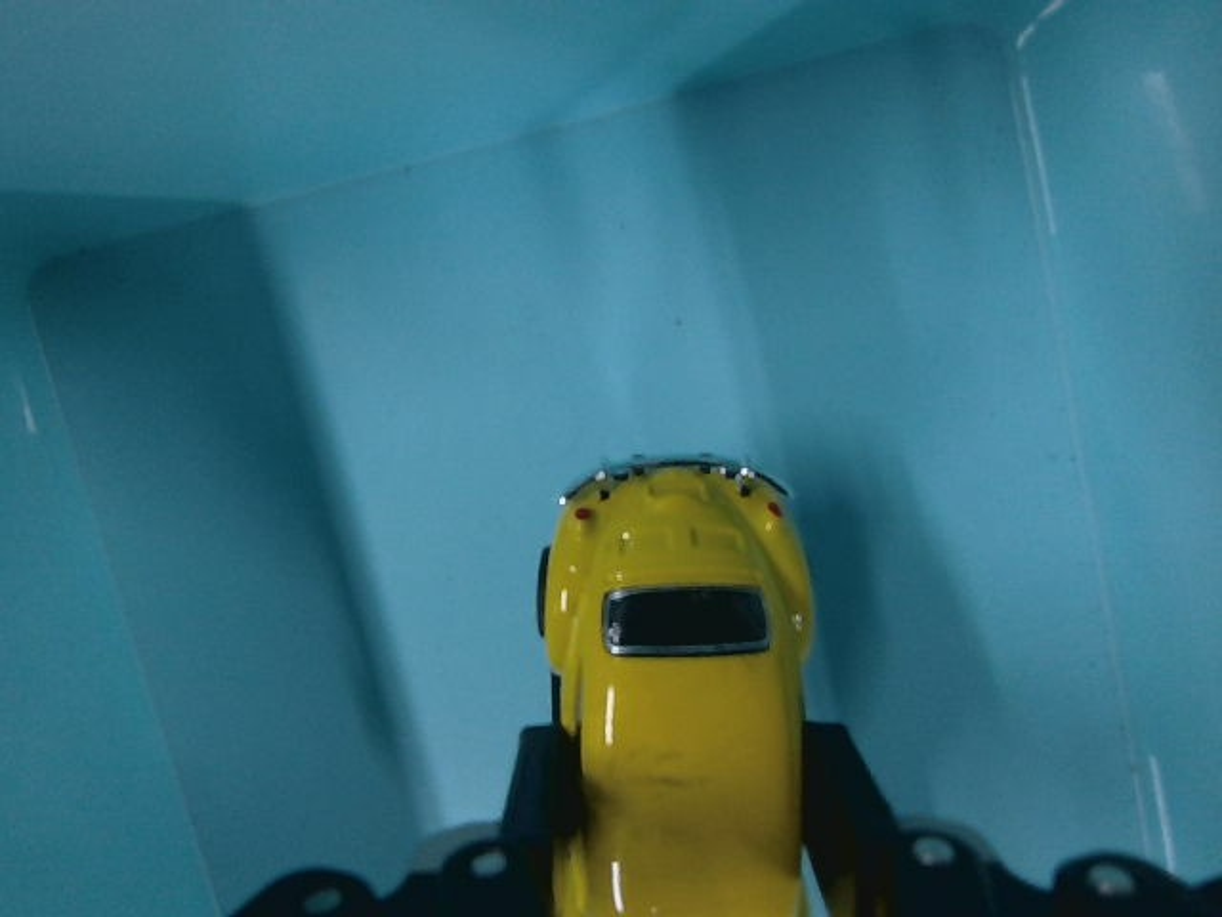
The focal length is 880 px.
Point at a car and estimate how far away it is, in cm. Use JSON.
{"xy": [676, 597], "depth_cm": 14.3}
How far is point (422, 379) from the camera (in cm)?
19.7
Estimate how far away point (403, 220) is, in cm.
19.4
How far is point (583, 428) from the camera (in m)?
0.198
